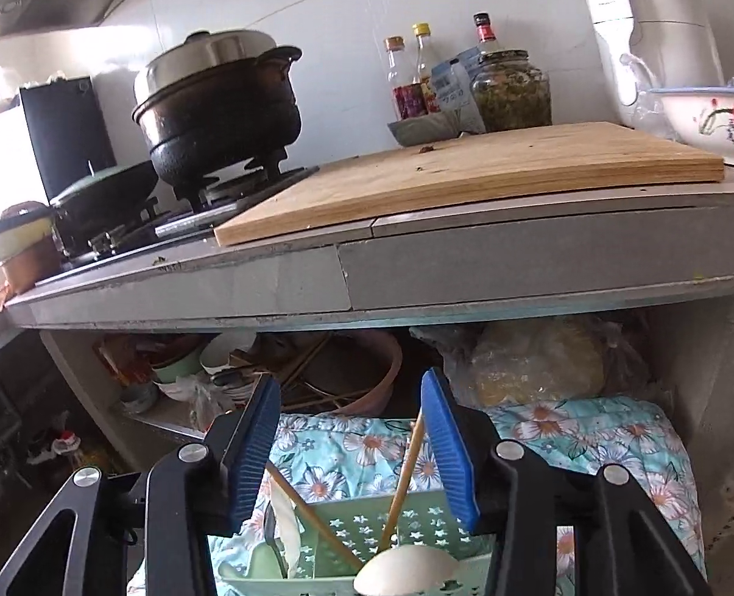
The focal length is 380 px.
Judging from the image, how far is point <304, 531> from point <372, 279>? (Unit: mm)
About 207 mm
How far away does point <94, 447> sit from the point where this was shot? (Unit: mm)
About 928 mm
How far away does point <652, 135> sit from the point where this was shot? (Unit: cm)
About 28.8 cm
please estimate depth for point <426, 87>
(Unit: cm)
About 64.3 cm
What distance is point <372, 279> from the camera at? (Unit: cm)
About 29.2 cm
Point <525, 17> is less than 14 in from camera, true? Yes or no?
No
